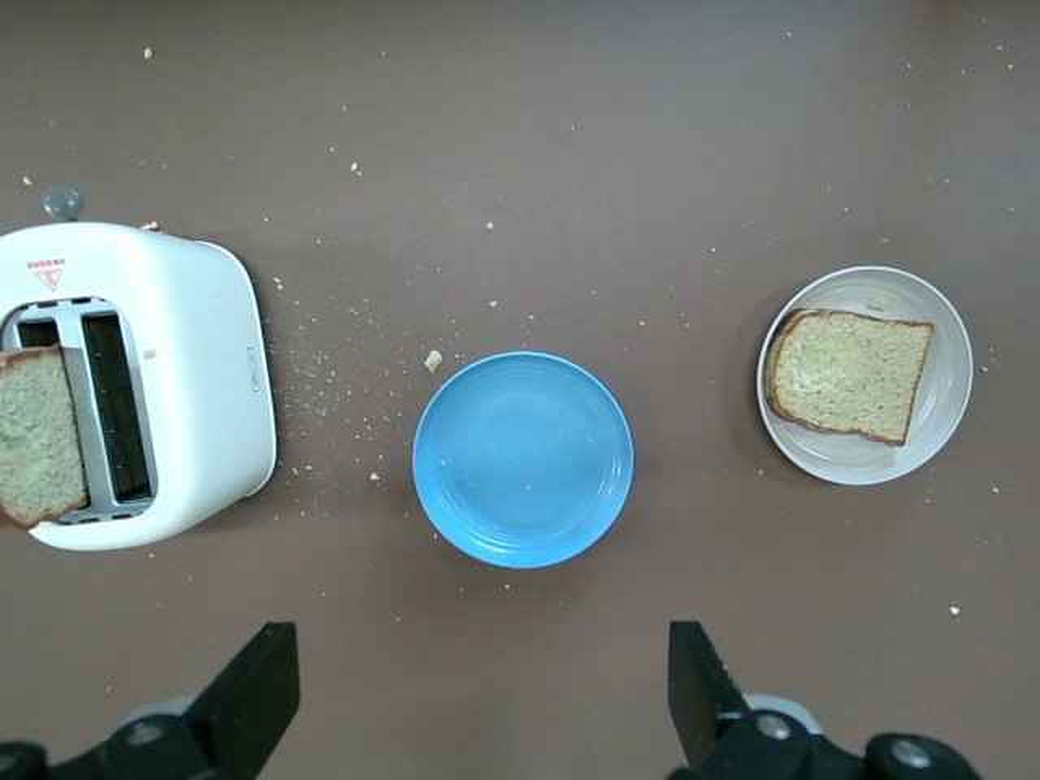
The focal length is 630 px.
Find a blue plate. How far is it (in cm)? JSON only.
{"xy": [524, 457], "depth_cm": 58.5}
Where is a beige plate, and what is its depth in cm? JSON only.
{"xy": [953, 335], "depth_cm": 56.4}
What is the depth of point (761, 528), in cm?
60.2
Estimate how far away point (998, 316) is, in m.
0.584
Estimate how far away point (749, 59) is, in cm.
55.4
